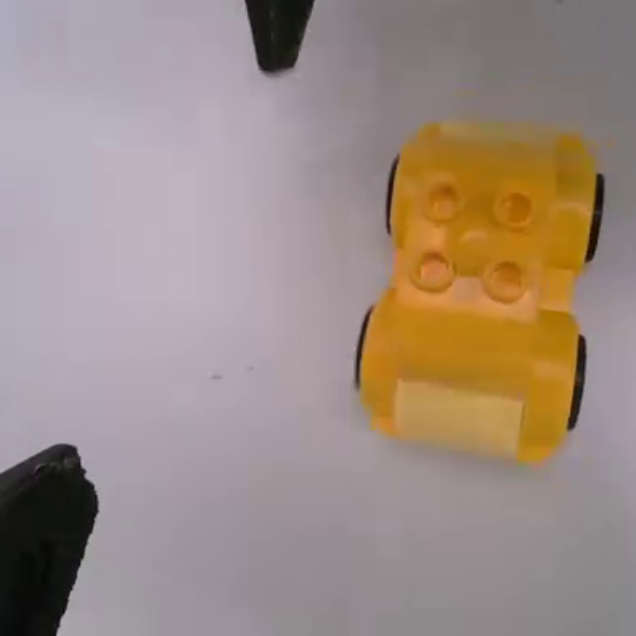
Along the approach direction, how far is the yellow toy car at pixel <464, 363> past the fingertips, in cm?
5.5 centimeters
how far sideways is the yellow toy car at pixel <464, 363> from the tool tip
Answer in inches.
Right by 0.7 inches
